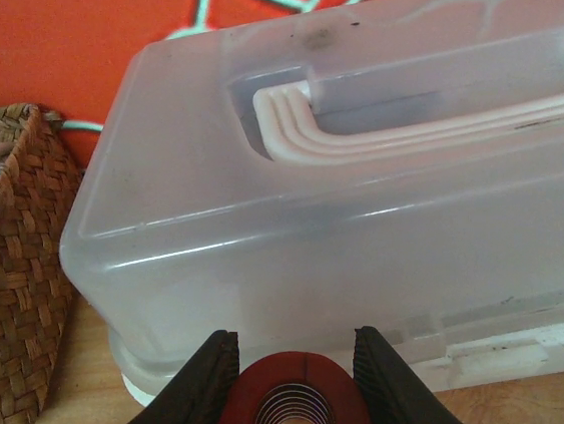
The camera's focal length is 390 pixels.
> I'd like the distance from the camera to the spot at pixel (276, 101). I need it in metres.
about 0.13 metres
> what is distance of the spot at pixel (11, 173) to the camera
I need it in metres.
about 0.21 metres
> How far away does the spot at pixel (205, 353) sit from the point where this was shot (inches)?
about 3 inches
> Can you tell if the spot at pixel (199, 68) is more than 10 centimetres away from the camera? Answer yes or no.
yes
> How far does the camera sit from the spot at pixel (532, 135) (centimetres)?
about 10 centimetres
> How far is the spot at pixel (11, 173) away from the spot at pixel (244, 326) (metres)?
about 0.17 metres
